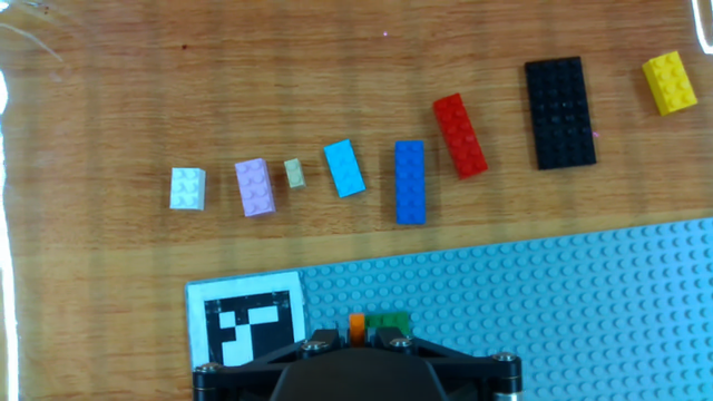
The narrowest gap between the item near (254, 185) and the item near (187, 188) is 20 millimeters.
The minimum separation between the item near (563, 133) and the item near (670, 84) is 33 millimeters.
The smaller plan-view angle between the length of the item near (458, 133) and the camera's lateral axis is 70°.
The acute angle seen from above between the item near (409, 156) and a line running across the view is 90°.
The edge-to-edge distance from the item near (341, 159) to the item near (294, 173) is 15 millimeters.
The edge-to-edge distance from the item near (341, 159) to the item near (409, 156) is 19 millimeters.
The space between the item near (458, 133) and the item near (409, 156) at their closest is 12 millimeters.
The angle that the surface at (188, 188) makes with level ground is 4°.
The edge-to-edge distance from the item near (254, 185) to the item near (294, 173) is 10 millimeters.
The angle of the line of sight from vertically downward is 7°.
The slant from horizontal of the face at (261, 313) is 0°.
